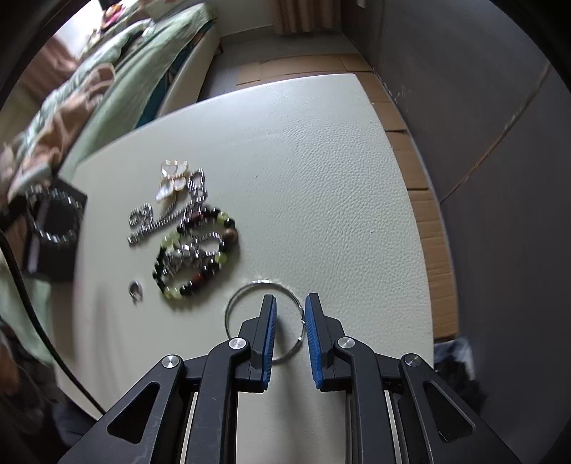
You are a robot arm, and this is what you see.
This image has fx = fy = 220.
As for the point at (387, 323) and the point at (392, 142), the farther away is the point at (392, 142).
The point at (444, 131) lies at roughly 43.5 cm from the camera.
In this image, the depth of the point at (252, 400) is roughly 11.4 cm.
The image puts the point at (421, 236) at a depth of 54.3 cm.
